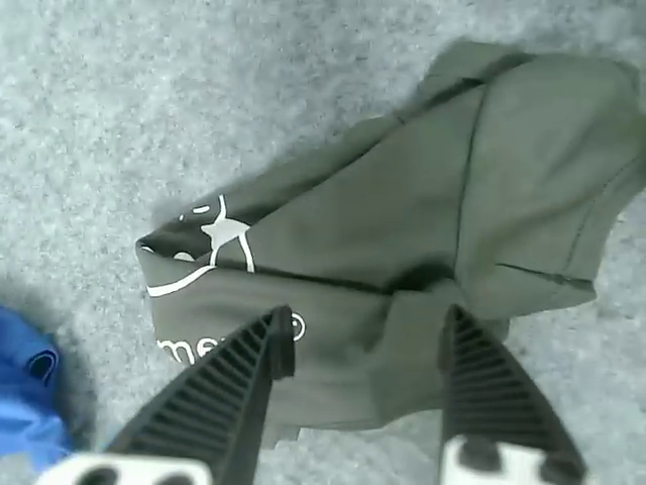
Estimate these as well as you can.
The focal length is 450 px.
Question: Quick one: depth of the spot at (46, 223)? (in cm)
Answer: Around 26.5 cm.

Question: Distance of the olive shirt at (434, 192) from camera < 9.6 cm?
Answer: No.

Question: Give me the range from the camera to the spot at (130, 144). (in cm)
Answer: Around 25.3 cm.

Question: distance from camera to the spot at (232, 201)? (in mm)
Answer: Around 246 mm.

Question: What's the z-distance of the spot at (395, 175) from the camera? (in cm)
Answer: Around 21.6 cm.

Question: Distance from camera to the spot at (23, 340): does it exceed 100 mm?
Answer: Yes.

